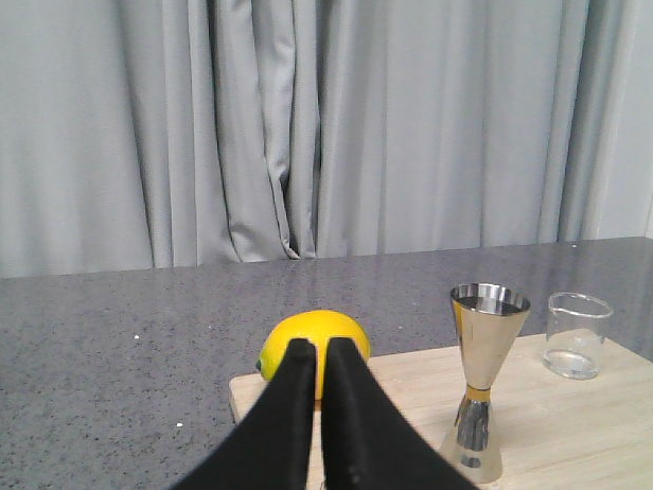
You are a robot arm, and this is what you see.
<question>Please verify whether the lens is less than 36 centimeters from pixel <163, 241>. Yes or no?</question>
<answer>No.</answer>
<question>How far is it from pixel <553, 314> over to pixel <201, 114> (cm)? Round it.</question>
<answer>47</answer>
<question>Could you estimate how far pixel <166, 356> is from the camera (cm)? Round it.</question>
<answer>50</answer>
<question>What's the distance to pixel <553, 314> from the camera position (cm)? Round it.</question>
<answer>45</answer>
<question>Please give distance of pixel <163, 241> from pixel <478, 414>. [cm] Round it.</question>
<answer>52</answer>
<question>What's the camera's distance to pixel <149, 339> (cm)? Round it.</question>
<answer>53</answer>
<question>I'm trying to tell which is farther from the camera, pixel <478, 414> or pixel <201, 114>.</question>
<answer>pixel <201, 114></answer>
<question>What's the depth of pixel <245, 38> in this frame (cm)? Round it.</question>
<answer>65</answer>
